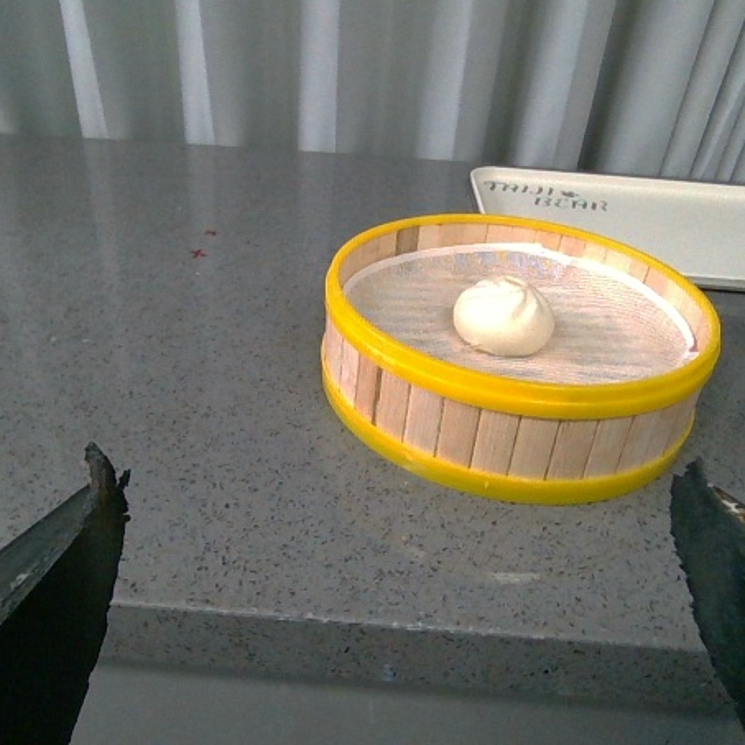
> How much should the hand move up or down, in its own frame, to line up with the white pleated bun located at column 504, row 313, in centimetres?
9.0 centimetres down.
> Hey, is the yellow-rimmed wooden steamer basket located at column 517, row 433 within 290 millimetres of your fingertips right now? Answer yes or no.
Yes.
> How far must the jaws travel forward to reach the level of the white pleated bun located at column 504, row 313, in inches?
~9.9 inches.
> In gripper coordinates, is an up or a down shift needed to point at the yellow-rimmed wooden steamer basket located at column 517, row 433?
Down.
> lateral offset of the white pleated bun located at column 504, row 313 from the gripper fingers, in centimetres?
8.6 centimetres to the right.
